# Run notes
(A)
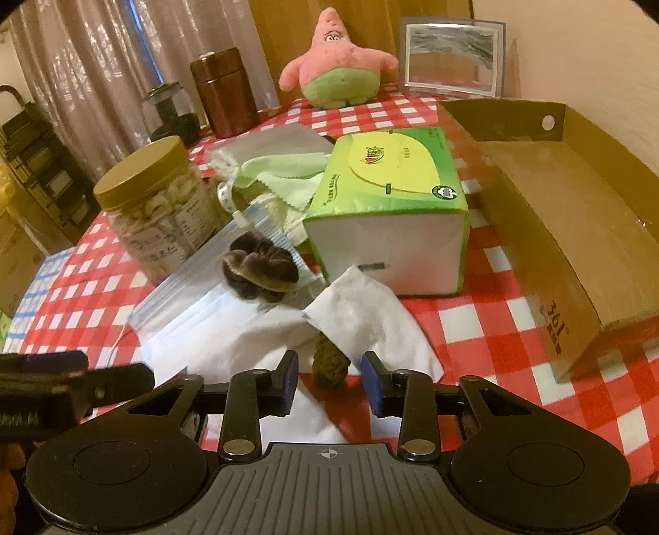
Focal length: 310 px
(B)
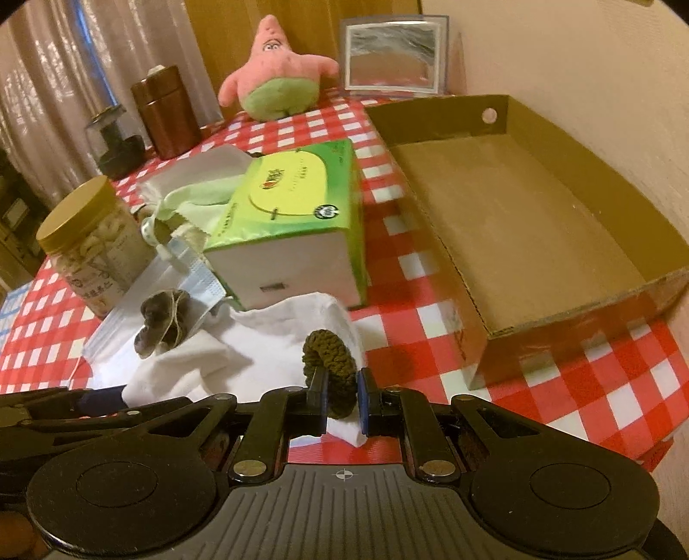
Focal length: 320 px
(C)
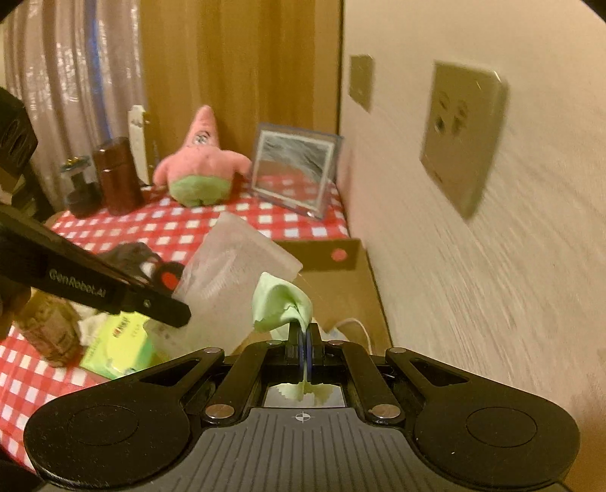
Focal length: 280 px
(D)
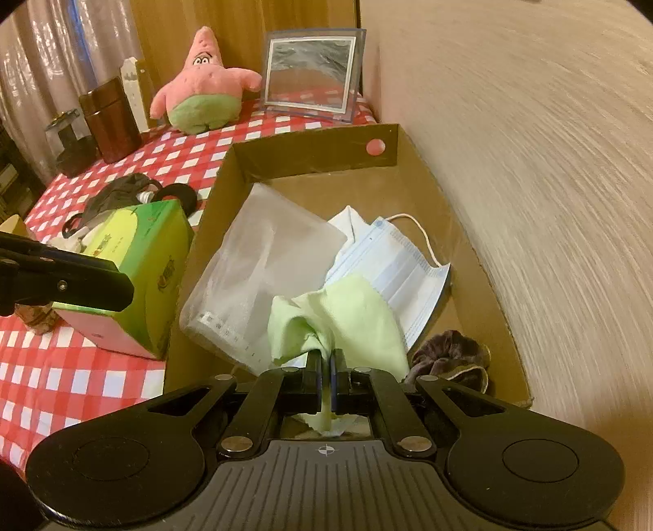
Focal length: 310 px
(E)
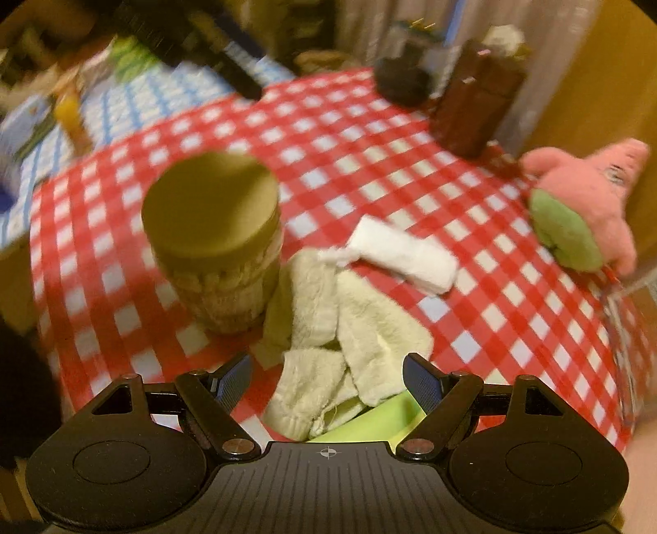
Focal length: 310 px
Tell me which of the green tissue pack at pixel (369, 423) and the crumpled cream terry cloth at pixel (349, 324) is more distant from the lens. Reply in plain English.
The crumpled cream terry cloth is farther.
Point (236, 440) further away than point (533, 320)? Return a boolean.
false
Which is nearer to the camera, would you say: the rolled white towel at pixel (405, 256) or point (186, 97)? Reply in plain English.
I'd say the rolled white towel at pixel (405, 256).
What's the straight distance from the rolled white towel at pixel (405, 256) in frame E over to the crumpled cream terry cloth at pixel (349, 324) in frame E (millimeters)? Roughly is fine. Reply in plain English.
About 119 millimeters.
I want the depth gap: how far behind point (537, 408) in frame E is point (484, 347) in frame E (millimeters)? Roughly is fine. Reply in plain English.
Looks like 211 millimeters.
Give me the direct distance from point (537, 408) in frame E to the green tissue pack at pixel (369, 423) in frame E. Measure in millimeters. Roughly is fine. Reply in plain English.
Somewhere around 104 millimeters.
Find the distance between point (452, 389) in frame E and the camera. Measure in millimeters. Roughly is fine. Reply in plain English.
Maybe 87 millimeters.
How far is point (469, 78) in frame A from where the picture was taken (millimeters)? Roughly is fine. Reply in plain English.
Its depth is about 437 millimeters.
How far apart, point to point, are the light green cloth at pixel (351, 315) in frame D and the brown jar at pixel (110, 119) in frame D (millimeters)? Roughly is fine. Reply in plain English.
About 675 millimeters, straight-line.
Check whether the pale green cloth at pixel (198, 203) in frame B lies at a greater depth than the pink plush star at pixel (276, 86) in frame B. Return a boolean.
false
